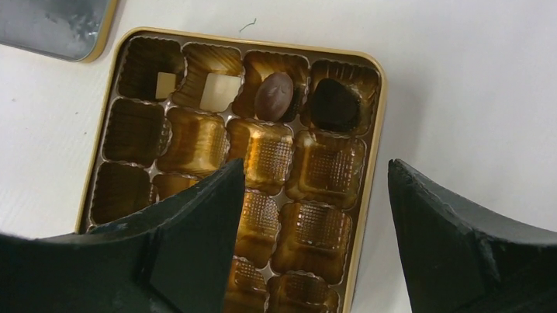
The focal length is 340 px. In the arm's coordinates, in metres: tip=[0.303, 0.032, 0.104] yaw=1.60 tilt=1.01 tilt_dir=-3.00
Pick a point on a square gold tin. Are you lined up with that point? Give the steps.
Square gold tin: pixel (326, 167)
Going straight down, the gripper lands at: (338, 165)
Gap right in the picture ~ -0.008 m
Gap up in the picture ~ -0.001 m
Picture right, in the arm's axes = (cos(yaw), sin(yaw)) = (cos(1.60), sin(1.60)) = (-0.029, 1.000)
Picture up, in the arm's axes = (-sin(yaw), cos(yaw)) = (-1.000, -0.029)
Move = gap right * picture right + gap up * picture up = -0.008 * (-0.029, 1.000) + (-0.001) * (-1.000, -0.029) = (0.001, -0.008) m
Target = tip + move = (0.303, 0.032) + (0.001, -0.008) = (0.304, 0.024) m
Distance to move = sqrt(0.001**2 + (-0.008)**2) = 0.008 m
Lined up (within 0.02 m)? 0.008 < 0.02, so yes
